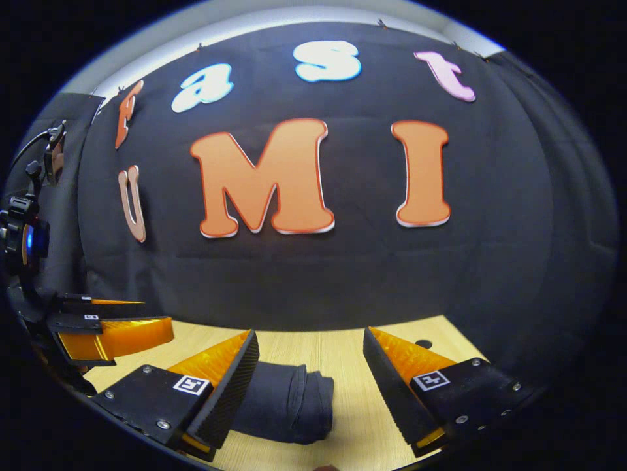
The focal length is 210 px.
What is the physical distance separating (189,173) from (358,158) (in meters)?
0.453

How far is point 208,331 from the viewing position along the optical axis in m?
0.585

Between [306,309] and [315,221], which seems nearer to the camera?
[315,221]

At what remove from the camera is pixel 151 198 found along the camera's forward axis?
1.656 ft

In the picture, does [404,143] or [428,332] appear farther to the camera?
[428,332]

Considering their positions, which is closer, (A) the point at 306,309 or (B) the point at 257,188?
(B) the point at 257,188

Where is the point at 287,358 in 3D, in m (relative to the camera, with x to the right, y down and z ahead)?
(-0.070, 0.387, 0.488)

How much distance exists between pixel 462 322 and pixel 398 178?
687 millimetres

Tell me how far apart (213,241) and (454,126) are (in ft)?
2.668

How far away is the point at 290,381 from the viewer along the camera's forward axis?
36.8 cm

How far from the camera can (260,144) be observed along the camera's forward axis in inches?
18.12

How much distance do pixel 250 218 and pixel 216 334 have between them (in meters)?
0.464

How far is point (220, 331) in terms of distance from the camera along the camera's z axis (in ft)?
1.973

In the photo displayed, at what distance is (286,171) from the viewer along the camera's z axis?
47.4 cm

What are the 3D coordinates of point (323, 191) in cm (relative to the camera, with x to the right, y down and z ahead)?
(2.5, -11.8, 48.9)

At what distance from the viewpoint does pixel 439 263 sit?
0.557 meters

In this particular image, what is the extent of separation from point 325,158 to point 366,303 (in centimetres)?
47.1

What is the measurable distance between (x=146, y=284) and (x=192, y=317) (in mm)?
246

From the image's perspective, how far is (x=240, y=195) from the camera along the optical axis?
1.606ft

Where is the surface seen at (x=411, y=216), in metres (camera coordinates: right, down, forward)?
(0.260, -0.057, 0.513)

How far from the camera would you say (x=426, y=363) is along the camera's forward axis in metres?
0.082
